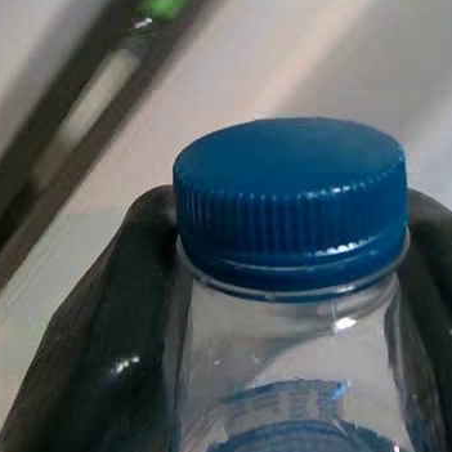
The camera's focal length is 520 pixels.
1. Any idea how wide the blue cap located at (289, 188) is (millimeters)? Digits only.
29
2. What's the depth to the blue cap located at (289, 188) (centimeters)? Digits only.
6.0
